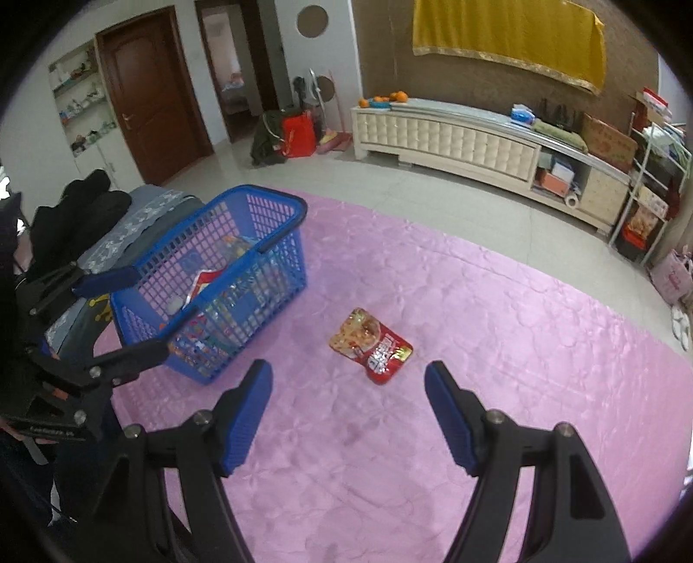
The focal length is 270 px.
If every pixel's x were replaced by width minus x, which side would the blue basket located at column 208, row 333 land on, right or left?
Right

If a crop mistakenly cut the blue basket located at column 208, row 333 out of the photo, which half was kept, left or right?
Right

